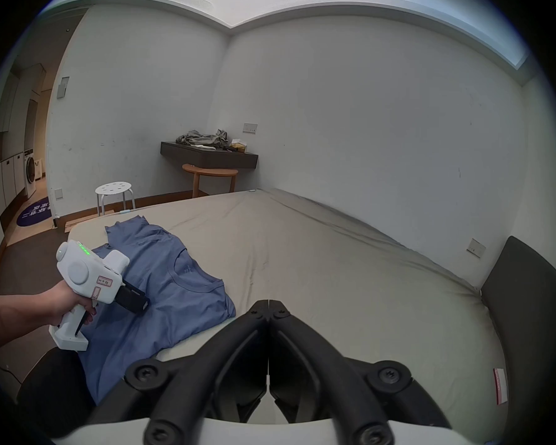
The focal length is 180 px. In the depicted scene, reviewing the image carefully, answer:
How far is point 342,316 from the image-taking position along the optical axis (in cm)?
43.0

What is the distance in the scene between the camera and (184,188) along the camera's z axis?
6.848ft

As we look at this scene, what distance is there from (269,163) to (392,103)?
1.149 metres

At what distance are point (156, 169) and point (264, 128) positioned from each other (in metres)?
1.299

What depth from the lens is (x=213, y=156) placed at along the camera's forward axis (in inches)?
48.09

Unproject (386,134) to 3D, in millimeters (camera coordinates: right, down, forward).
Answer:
(752, -608, 981)

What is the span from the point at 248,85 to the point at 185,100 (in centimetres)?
75.6

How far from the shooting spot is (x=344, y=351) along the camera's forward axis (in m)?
0.326

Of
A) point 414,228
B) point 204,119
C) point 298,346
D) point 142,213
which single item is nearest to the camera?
point 298,346

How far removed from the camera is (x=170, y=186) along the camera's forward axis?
1.904 m

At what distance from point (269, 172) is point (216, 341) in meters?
1.612

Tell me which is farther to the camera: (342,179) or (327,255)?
(342,179)

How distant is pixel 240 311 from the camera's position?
0.377 m

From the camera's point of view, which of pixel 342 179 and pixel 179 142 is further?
pixel 179 142

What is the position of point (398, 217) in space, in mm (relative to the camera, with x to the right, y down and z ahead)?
(849, -37, 1058)

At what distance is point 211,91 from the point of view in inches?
67.74

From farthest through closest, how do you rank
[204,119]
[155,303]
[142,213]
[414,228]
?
1. [204,119]
2. [414,228]
3. [142,213]
4. [155,303]

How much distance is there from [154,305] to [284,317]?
388mm

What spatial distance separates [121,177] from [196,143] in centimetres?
92.4

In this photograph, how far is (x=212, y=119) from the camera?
6.058 feet

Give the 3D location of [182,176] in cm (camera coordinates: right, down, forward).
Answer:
(-121.1, -59.5, 198.0)

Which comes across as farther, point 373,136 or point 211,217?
point 373,136

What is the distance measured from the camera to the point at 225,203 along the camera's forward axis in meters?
0.964
